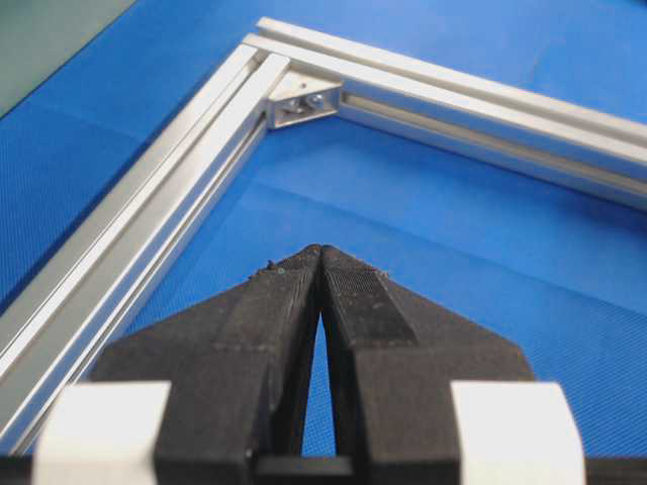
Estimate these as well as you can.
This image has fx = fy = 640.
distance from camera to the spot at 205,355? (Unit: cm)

approximately 7.6 cm

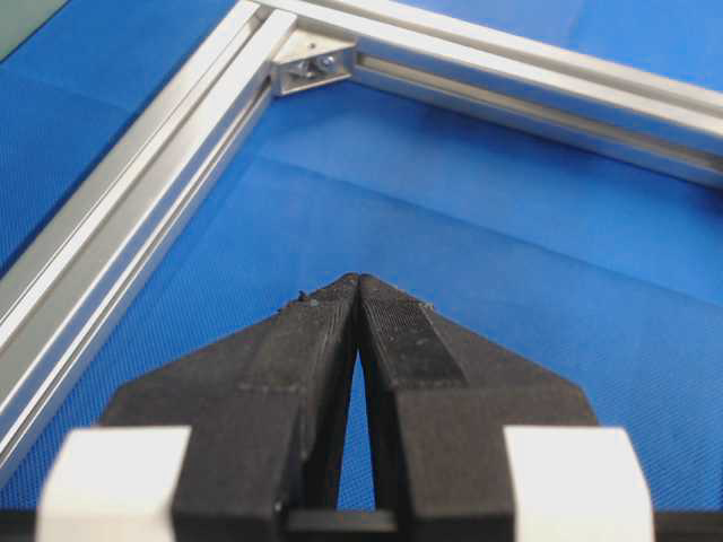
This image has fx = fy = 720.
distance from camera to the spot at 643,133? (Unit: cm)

approximately 29.9 cm

